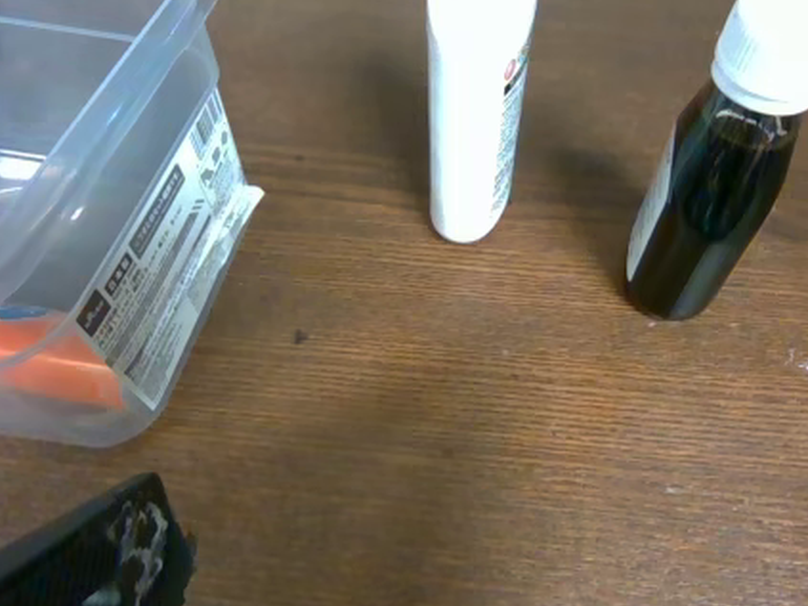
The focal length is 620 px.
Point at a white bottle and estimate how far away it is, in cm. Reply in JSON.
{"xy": [476, 180], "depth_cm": 21.9}
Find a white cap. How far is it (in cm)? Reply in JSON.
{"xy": [789, 33], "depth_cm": 14.9}
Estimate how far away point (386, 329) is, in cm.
22.6
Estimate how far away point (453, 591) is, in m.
0.179
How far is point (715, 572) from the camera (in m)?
0.183
